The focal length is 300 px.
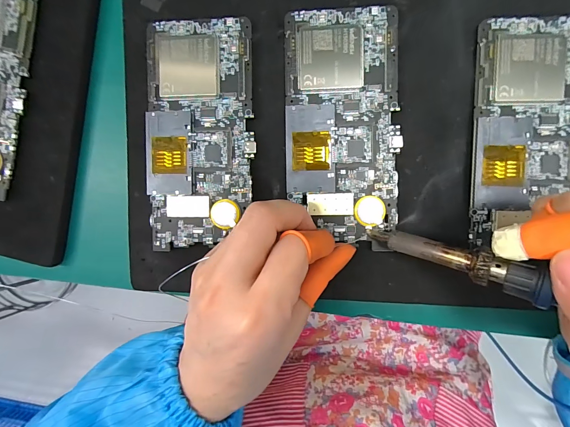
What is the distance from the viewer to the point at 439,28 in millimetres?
193

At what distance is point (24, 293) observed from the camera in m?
0.975

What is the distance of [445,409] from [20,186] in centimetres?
42.0

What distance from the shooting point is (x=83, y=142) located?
0.220 metres

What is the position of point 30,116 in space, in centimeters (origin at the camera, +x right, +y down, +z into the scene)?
(-18.2, -6.9, 21.4)

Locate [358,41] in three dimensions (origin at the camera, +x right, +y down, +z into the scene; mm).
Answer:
(47, -109, 190)

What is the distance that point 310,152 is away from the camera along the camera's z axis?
0.196 metres

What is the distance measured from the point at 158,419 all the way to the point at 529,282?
0.666 ft

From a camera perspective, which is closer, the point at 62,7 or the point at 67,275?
the point at 62,7

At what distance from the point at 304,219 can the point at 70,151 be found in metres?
0.182

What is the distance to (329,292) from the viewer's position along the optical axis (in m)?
0.206

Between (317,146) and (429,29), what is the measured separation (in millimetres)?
105

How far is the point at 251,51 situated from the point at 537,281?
204 millimetres

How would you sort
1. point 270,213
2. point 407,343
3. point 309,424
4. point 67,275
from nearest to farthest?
1. point 270,213
2. point 67,275
3. point 309,424
4. point 407,343

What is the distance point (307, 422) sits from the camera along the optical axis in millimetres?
262

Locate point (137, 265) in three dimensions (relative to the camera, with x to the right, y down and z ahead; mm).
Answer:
(-110, 39, 223)

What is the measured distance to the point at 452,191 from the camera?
0.199 m

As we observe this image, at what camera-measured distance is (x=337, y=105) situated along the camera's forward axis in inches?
7.69

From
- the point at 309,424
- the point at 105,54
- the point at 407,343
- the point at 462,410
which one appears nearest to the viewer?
the point at 105,54

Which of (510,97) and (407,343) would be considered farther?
(407,343)

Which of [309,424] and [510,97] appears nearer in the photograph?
[510,97]

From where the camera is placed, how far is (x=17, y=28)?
0.206m

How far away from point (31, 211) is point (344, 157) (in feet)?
0.727
